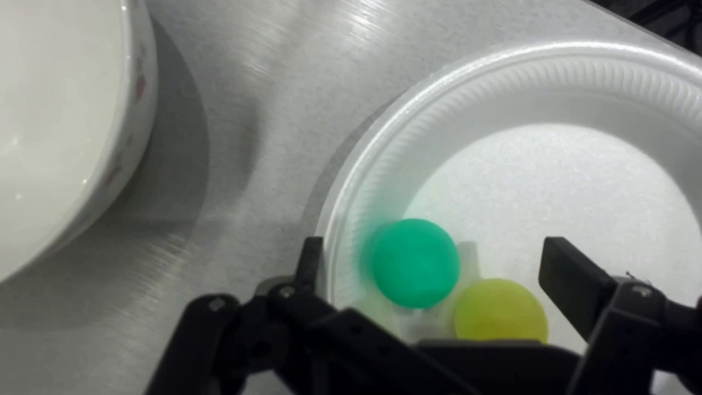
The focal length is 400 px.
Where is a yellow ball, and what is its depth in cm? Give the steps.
Position in the image: (500, 310)
Opposite edges: (454, 307), (544, 312)
Size in the image = sqrt((544 - 454)**2 + (312 - 307)**2) = 90 px
Physical size ~ 4.1 cm
Depth = focal length * physical size / size in the image = 400 * 4.1 / 90 = 18.2 cm
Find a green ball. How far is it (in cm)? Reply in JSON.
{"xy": [415, 263], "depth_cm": 18.0}
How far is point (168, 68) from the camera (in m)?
0.205
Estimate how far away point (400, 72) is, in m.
0.204
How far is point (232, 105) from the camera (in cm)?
20.6
